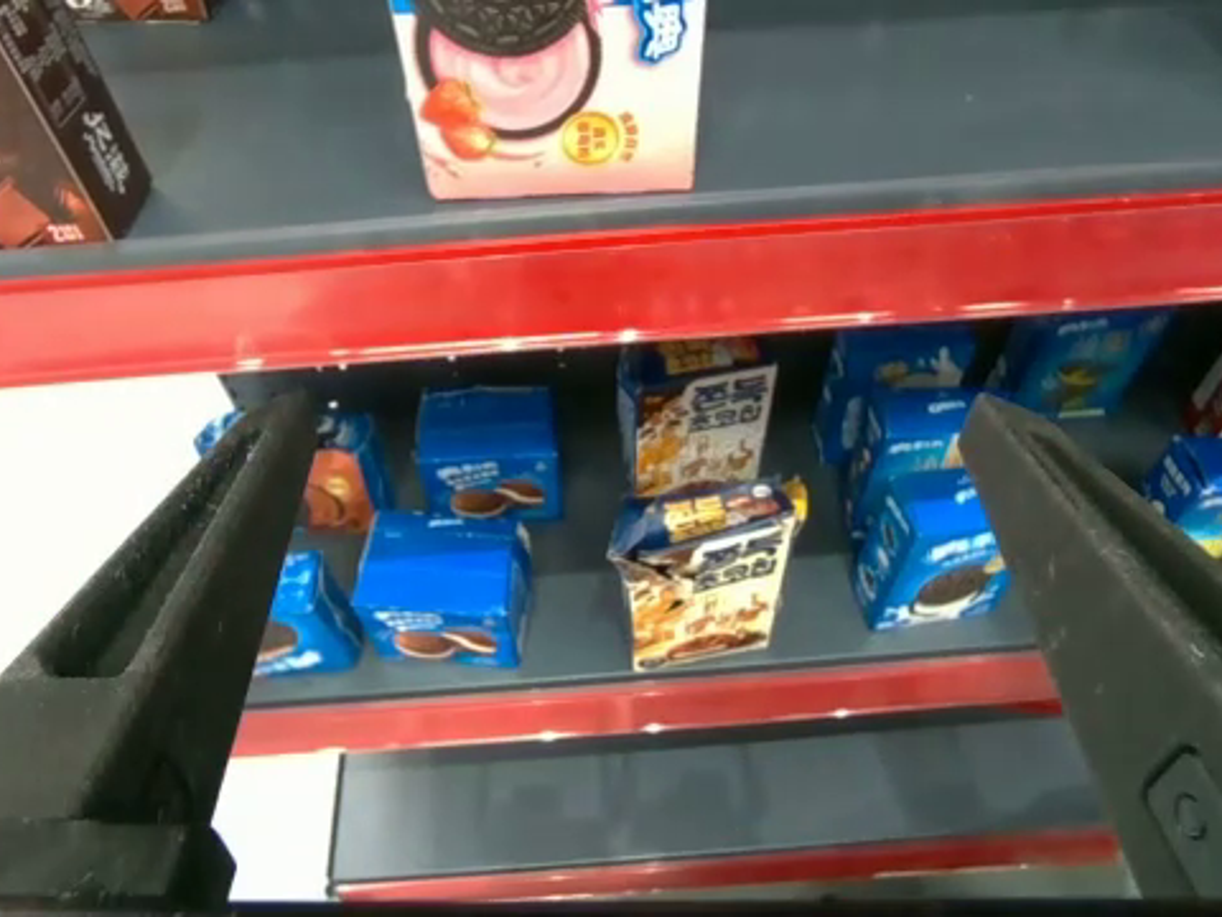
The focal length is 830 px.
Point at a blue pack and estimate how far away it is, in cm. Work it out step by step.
Location: (446, 569)
Edges: (438, 660), (449, 518)
Apparent size = √((449 − 438)² + (660 − 518)²) = 142 px
Physical size ≈ 10.4 cm
Distance from the camera = focal length × physical size ÷ apparent size = 830 × 10.4 ÷ 142 = 60.8 cm
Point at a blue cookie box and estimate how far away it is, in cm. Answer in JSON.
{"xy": [933, 347], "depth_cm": 60.8}
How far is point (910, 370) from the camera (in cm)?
61.2
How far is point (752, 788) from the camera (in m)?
0.942
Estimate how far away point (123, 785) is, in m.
0.073
